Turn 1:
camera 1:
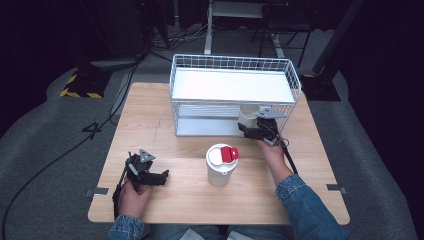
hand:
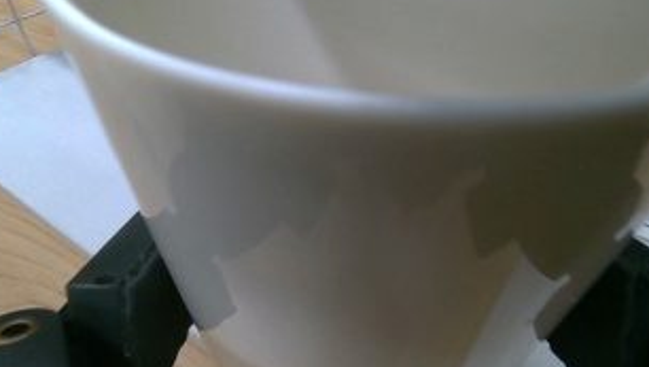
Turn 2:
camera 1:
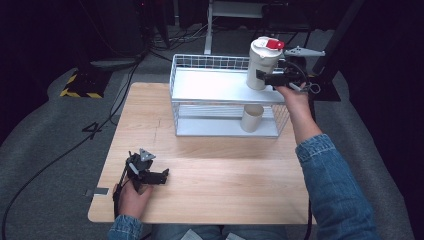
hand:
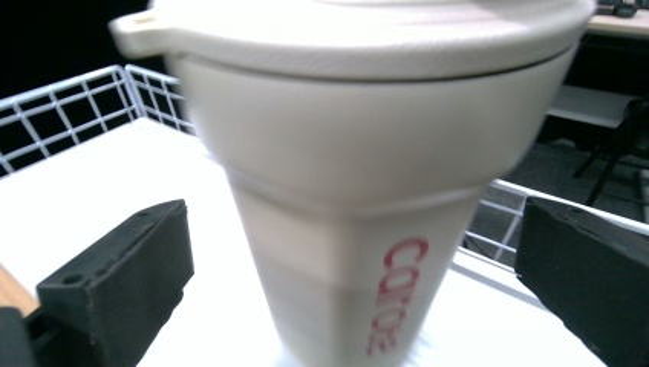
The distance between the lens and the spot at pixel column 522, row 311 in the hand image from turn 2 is 0.164 m.
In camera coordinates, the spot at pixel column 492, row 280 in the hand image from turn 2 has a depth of 0.176 m.
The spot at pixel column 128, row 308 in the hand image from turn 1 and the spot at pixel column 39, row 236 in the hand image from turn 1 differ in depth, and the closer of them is the spot at pixel column 128, row 308 in the hand image from turn 1.
